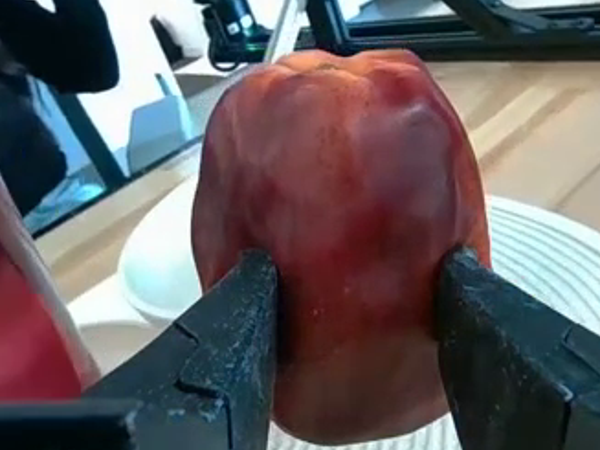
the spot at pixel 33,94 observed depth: 93 cm
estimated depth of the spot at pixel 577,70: 45 cm
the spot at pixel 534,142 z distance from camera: 38 cm
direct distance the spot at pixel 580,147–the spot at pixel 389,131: 29 cm
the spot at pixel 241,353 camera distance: 7 cm
